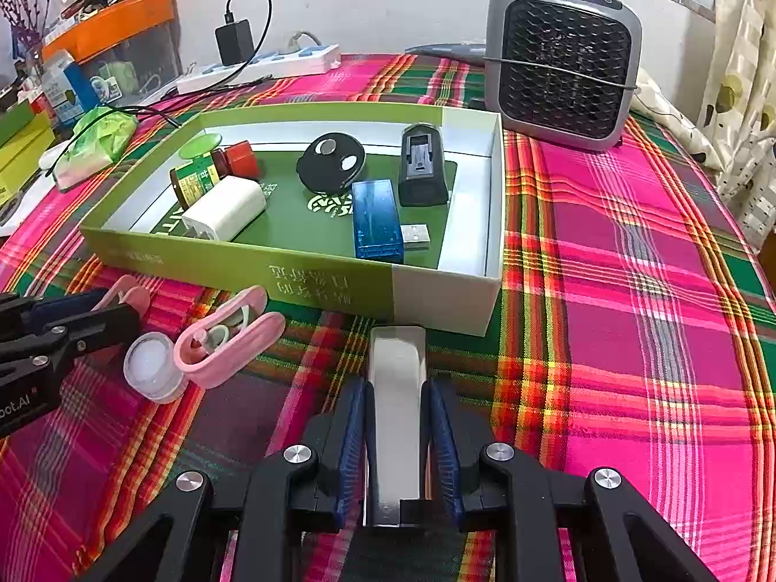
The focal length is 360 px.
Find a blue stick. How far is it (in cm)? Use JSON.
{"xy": [376, 223], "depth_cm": 16.3}
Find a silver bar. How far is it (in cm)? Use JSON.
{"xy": [397, 405], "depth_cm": 11.5}
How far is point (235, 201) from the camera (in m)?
0.175
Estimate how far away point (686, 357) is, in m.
0.126
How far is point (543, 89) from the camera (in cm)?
21.0
